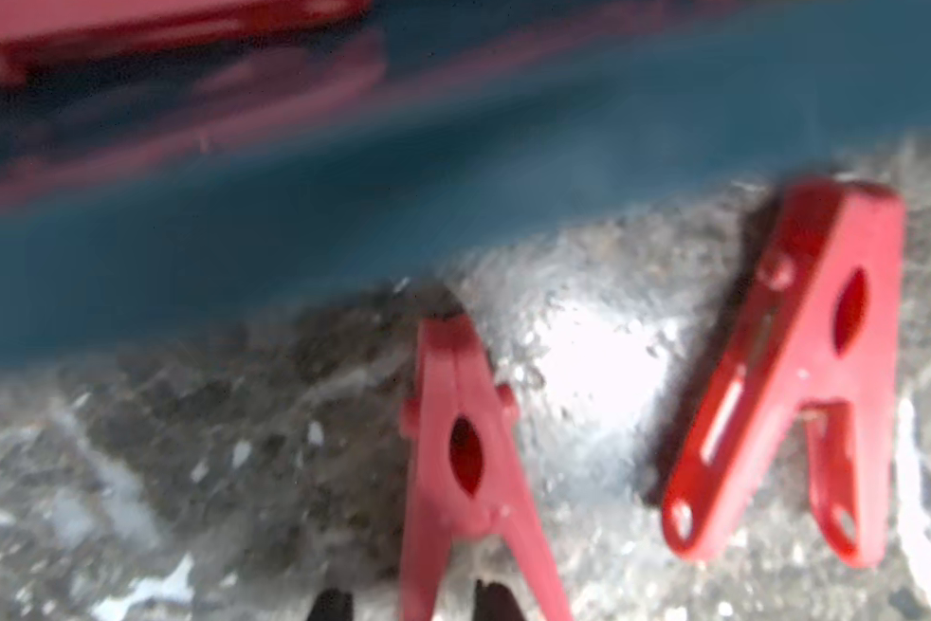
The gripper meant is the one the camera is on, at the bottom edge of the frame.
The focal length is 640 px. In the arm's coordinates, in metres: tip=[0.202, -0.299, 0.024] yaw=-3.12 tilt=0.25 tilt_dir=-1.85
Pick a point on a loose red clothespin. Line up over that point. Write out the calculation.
Loose red clothespin: at (461, 487)
Going straight down, the gripper lands at: (404, 612)
Error right in the image ≈ 0.007 m
Error up in the image ≈ 0.022 m
Image right, in the arm's axes = (cos(yaw), sin(yaw)) = (cos(-3.12), sin(-3.12)) = (-1.000, -0.022)
Image up, in the arm's axes = (-sin(yaw), cos(yaw)) = (0.022, -1.000)
Move = error right × image right + error up × image up = 0.007 × (-1.000, -0.022) + 0.022 × (0.022, -1.000) = (-0.007, -0.022) m
Goal = tip + move = (0.202, -0.299) + (-0.007, -0.022) = (0.195, -0.321) m
Distance to move = √((-0.007)² + (-0.022)²) = 0.023 m
Already lined up (within 0.02 m)? 0.023 ≥ 0.02, so no
